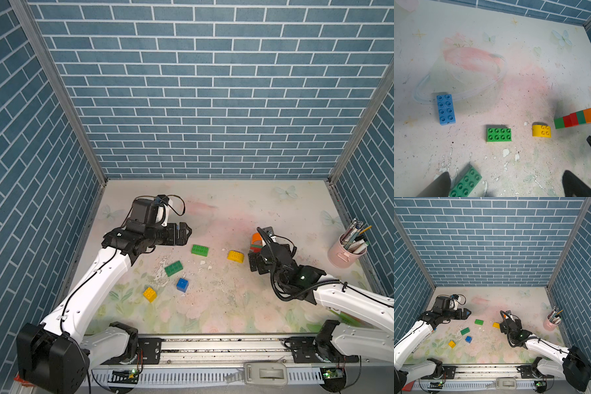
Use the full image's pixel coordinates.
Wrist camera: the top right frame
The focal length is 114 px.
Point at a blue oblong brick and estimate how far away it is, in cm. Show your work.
Position in the image: (445, 109)
Edges: (444, 95), (447, 124)
Span in the image = √((447 − 444)² + (124 − 95)²) = 29 px
Physical span ≈ 6.4 cm
Distance = focal length × physical span ÷ span in the image = 114 × 6.4 ÷ 29 = 25.2 cm
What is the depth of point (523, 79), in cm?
38.9
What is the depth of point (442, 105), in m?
0.260
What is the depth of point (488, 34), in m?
0.386
